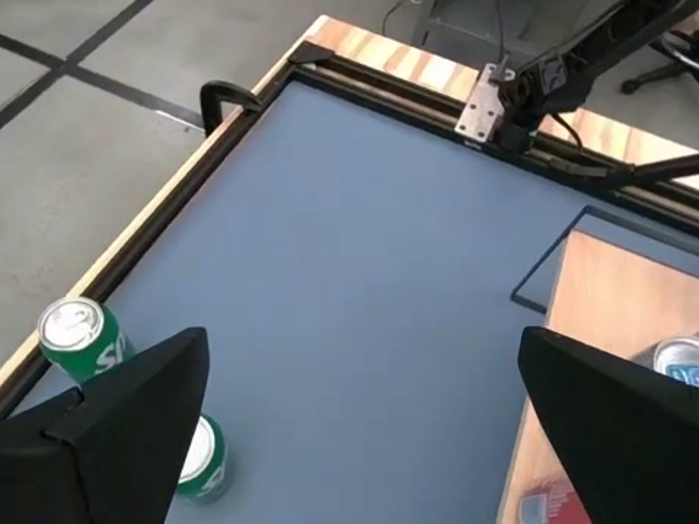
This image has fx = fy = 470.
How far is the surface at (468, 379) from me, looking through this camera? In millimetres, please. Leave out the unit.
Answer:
558
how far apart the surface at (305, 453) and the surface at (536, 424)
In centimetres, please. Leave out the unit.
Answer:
23.4
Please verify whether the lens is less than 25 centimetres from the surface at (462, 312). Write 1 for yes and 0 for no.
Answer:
0
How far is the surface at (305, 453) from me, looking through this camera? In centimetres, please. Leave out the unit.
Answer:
49.7
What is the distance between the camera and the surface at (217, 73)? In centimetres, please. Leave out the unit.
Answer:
203.7
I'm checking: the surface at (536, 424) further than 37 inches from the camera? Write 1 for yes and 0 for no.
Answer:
0
